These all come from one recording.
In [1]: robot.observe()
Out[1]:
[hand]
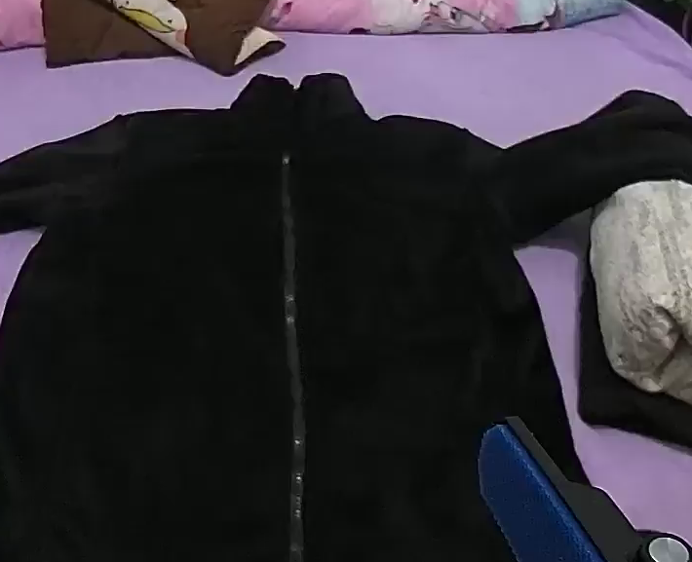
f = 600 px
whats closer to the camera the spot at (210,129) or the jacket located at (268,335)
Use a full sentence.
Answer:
Out of the spot at (210,129) and the jacket located at (268,335), closest to the camera is the jacket located at (268,335).
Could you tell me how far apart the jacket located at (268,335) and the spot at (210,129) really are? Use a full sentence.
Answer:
The segment joining the jacket located at (268,335) and the spot at (210,129) has a length of 34.8 cm.
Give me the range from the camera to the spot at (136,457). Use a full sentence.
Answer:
The distance from the camera to the spot at (136,457) is 43.3 cm.
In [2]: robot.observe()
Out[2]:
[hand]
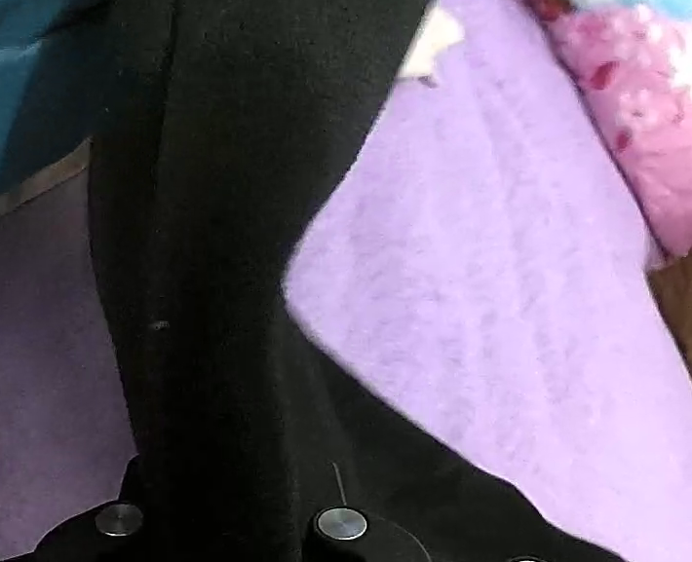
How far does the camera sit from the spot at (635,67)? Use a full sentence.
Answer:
Along the camera's viewing axis, the spot at (635,67) is 55.1 cm out.
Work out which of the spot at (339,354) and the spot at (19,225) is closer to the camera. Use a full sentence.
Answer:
Of the spot at (339,354) and the spot at (19,225), the shallower in depth is the spot at (19,225).
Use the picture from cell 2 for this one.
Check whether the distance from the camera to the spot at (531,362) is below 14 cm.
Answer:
No
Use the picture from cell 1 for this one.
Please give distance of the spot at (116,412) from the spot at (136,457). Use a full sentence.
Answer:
From the spot at (116,412) to the spot at (136,457) it is 4.6 cm.
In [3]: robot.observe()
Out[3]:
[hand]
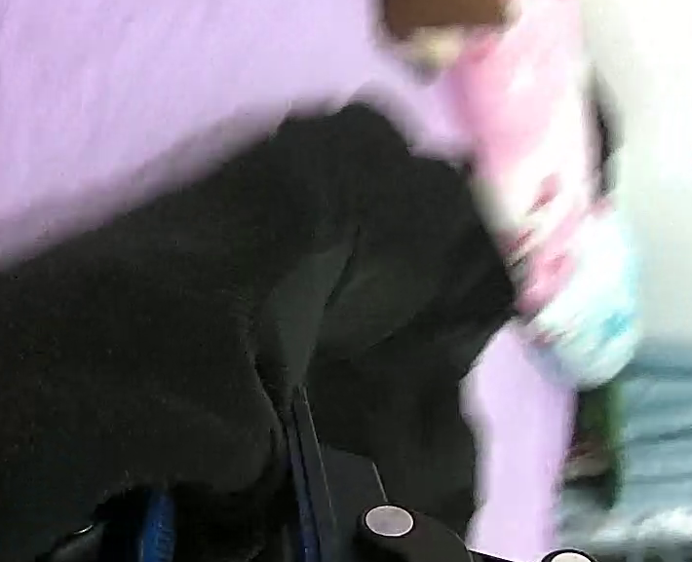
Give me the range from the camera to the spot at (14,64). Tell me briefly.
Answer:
The spot at (14,64) is at a depth of 14.3 cm.
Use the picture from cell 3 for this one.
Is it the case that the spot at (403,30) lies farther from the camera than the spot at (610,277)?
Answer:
No
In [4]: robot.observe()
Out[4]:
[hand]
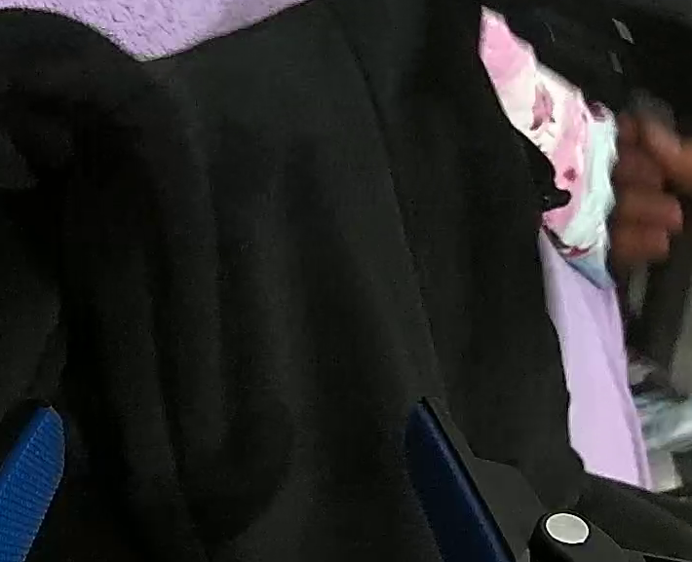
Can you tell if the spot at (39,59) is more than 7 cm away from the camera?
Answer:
Yes
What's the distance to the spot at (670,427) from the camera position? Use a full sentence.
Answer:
Looking through the camera, the spot at (670,427) is about 146.8 cm away.
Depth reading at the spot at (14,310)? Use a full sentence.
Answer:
From the viewpoint of this photo, the spot at (14,310) is 10.7 cm away.
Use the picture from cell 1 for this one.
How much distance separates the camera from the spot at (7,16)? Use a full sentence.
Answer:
The distance from the camera to the spot at (7,16) is 92.3 cm.
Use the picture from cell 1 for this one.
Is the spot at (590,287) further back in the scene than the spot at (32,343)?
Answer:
Yes
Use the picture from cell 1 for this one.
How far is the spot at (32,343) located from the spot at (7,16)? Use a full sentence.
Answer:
In the real scene, the spot at (32,343) and the spot at (7,16) are separated by 79.6 cm, point to point.
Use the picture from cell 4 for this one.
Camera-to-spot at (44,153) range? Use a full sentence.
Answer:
The camera's distance to the spot at (44,153) comes out to 11.1 cm.
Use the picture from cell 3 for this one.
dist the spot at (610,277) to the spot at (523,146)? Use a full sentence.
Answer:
The distance of the spot at (610,277) from the spot at (523,146) is about 48.9 cm.
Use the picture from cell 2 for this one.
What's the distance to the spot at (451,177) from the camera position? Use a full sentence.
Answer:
The spot at (451,177) lies at roughly 36.4 cm from the camera.
